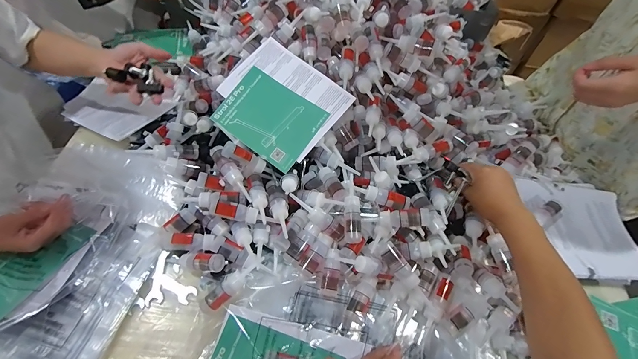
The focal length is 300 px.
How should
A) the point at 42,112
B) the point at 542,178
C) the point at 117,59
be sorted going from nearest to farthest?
the point at 117,59
the point at 542,178
the point at 42,112

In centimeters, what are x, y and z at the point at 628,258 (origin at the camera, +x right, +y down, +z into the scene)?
(50.6, 12.9, 49.8)

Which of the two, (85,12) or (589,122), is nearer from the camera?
(589,122)

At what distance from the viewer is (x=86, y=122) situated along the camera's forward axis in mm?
612

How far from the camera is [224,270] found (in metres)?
0.466

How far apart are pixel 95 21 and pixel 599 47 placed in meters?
1.089

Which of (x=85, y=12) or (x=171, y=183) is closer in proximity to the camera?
(x=171, y=183)

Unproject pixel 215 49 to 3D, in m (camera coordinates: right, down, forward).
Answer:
(-0.221, -0.276, 0.648)

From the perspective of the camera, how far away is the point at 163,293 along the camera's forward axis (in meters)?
0.463

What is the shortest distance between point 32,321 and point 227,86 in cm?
45.2

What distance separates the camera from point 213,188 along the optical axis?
1.598ft

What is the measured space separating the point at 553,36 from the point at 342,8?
58.30 inches

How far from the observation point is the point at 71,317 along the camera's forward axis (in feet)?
1.409

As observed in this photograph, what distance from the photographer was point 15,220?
0.447 m

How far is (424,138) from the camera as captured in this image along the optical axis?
0.539m

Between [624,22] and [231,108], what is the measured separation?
0.681 m

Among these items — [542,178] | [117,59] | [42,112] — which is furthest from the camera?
[42,112]

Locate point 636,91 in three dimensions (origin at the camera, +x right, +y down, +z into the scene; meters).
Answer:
(0.435, -0.121, 0.418)

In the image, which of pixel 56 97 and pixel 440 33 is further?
pixel 56 97

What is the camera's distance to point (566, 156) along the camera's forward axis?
628 mm

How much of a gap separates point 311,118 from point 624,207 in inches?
24.26

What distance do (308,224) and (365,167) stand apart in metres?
0.145

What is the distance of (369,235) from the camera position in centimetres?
48.0
